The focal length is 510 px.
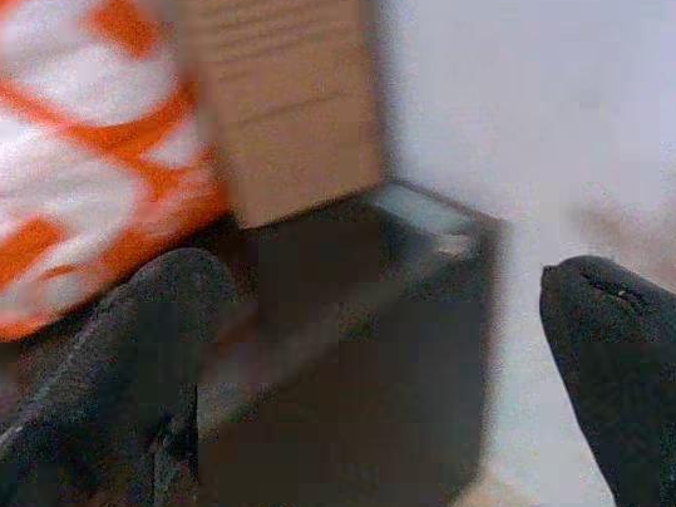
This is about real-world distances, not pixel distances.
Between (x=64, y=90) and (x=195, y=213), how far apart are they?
17.3 cm

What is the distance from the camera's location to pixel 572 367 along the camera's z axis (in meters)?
0.089

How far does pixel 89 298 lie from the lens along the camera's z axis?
493 mm

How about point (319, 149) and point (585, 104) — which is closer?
point (585, 104)

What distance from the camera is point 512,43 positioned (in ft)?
1.412

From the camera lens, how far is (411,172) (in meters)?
0.603

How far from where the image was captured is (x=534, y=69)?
1.397 ft

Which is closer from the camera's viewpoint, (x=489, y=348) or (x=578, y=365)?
(x=578, y=365)

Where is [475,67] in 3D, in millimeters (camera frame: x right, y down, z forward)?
(129, -174, 470)

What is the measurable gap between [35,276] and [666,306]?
48.8cm

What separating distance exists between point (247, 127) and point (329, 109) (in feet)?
0.289

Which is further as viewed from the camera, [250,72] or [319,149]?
[319,149]

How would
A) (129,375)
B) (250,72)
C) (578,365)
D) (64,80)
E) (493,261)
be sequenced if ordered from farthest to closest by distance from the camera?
(493,261) > (250,72) > (64,80) > (578,365) > (129,375)

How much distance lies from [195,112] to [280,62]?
0.098 metres

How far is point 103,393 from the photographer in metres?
0.062

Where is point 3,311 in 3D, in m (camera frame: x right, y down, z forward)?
(-0.298, 0.052, 0.449)

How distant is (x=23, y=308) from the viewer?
0.454 metres

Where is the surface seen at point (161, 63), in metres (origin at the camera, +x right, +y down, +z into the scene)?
(-0.161, -0.173, 0.456)

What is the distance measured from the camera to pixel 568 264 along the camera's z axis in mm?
95

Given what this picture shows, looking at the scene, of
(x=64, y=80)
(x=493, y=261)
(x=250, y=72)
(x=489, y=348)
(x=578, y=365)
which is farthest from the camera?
(x=489, y=348)

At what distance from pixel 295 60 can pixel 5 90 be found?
24.2 centimetres

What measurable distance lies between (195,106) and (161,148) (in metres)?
0.053

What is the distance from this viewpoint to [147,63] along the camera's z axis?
44.3cm
